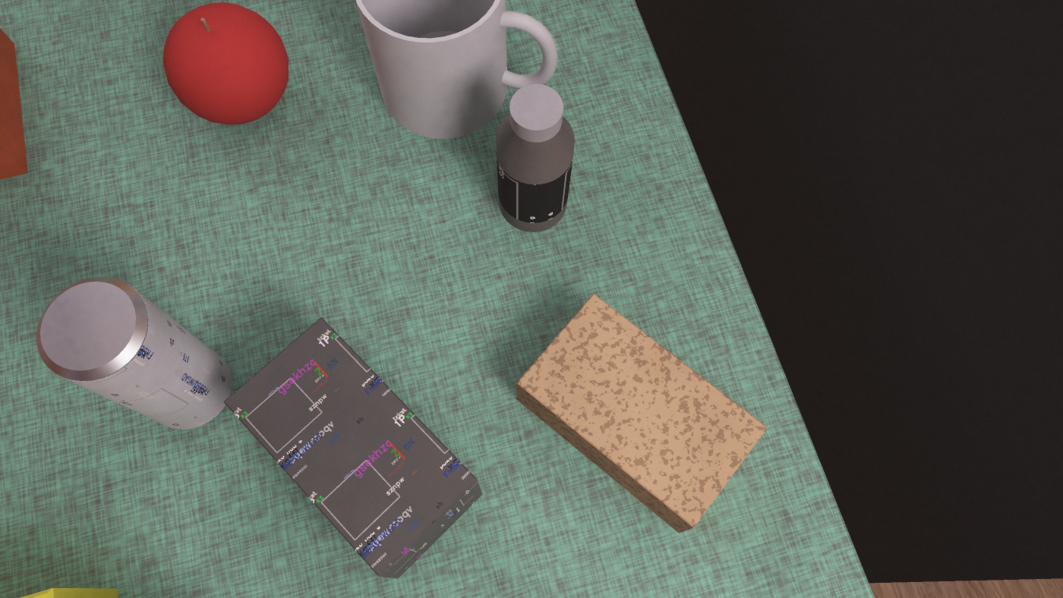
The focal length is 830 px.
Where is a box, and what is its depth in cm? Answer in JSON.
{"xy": [355, 450], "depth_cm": 43.8}
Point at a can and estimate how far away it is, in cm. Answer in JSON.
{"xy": [132, 354], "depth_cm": 39.6}
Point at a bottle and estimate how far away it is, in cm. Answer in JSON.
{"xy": [534, 159], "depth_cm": 47.8}
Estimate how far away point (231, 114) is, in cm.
54.7
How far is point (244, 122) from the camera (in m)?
0.566
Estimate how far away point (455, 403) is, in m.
0.523
